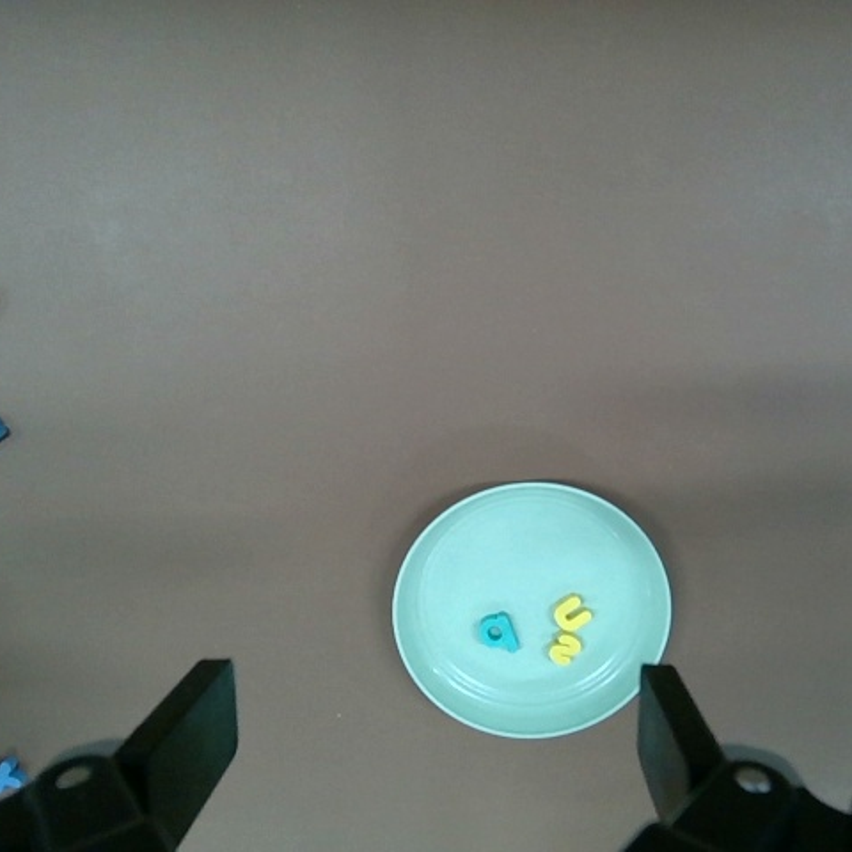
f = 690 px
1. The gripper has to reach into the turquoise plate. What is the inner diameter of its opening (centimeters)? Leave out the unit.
18.8
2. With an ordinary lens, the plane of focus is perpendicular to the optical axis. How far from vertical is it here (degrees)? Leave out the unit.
77
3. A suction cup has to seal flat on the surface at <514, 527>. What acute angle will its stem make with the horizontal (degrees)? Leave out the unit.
86
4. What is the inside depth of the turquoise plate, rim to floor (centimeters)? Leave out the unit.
2.1
